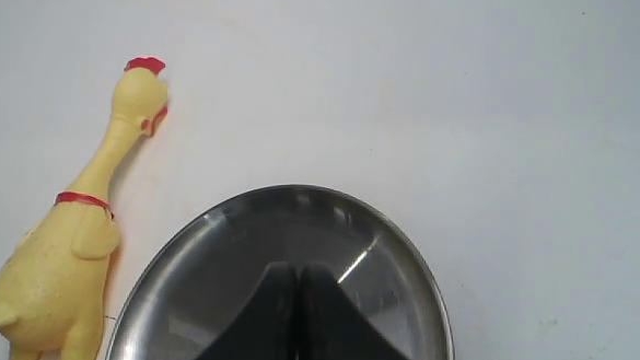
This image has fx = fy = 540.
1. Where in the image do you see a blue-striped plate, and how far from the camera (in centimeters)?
no blue-striped plate visible
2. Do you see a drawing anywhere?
nope
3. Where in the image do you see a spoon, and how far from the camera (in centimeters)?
not in view
